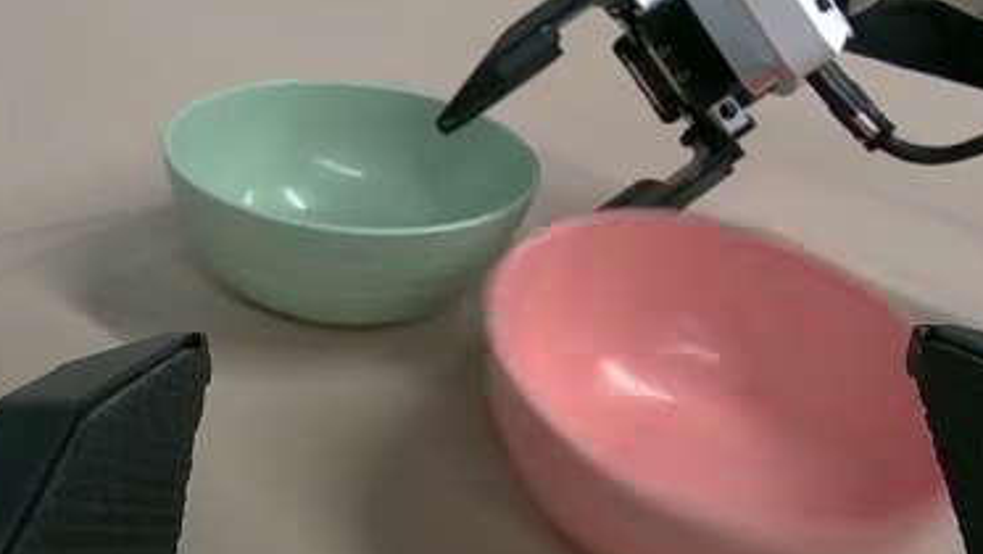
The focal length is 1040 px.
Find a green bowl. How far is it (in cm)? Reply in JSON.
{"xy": [322, 196], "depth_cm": 42.6}
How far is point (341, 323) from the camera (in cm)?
35.4
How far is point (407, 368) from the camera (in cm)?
34.3
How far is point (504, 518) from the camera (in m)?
0.29
